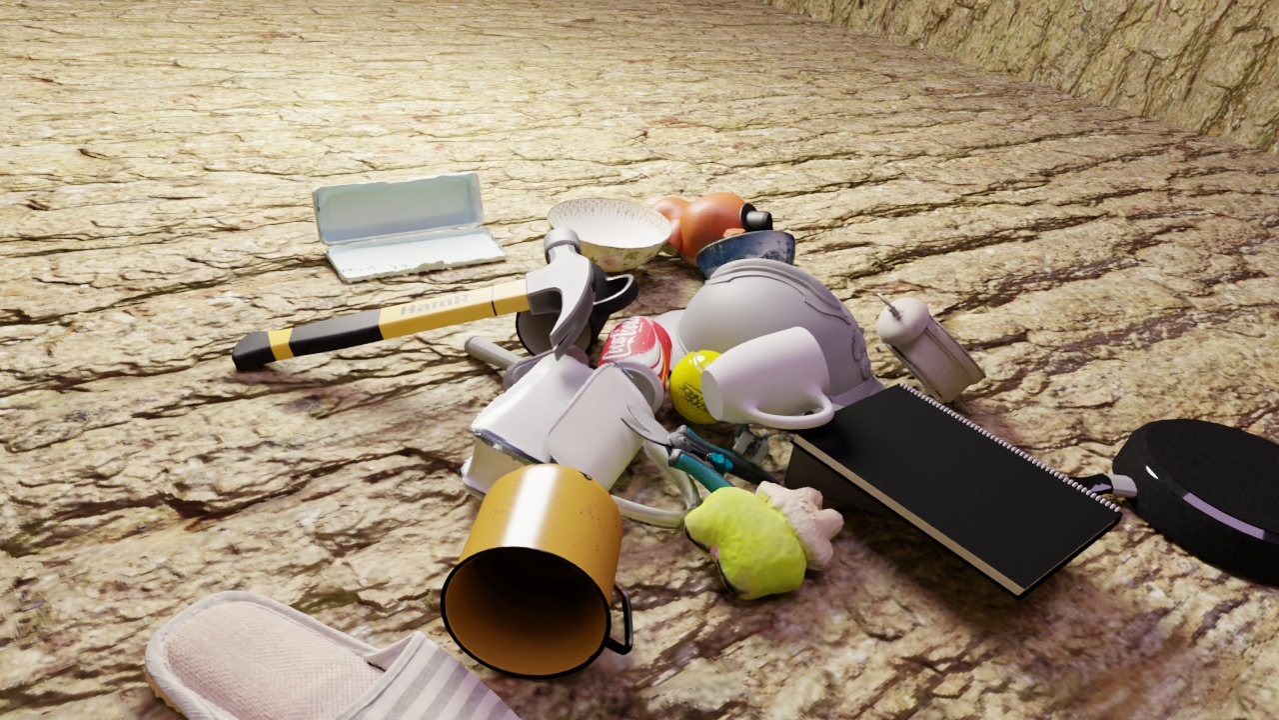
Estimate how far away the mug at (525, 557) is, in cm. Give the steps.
Edges: (535, 464), (535, 678)
Physical span ≈ 13.5 cm
Apparent span = 678 - 464 = 214 px
Focal length ≈ 920 px
Depth = focal length × physical span / apparent span = 920 × 13.5 / 214 = 58.0 cm
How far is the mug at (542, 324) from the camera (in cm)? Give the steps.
Edges: (527, 351), (635, 278)
Physical span ≈ 12.7 cm
Apparent span = √((635 - 527)² + (351 - 278)²) = 130 px
Depth = focal length × physical span / apparent span = 920 × 12.7 / 130 = 89.9 cm
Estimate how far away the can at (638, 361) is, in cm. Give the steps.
Edges: (604, 342), (666, 395)
Physical span ≈ 7.4 cm
Apparent span = √((666 - 604)² + (395 - 342)²) = 82 px
Depth = focal length × physical span / apparent span = 920 × 7.4 / 82 = 83.0 cm
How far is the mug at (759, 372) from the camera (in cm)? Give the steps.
Edges: (700, 381), (829, 381)
Physical span ≈ 10.6 cm
Apparent span = 829 - 700 = 129 px
Depth = focal length × physical span / apparent span = 920 × 10.6 / 129 = 75.6 cm
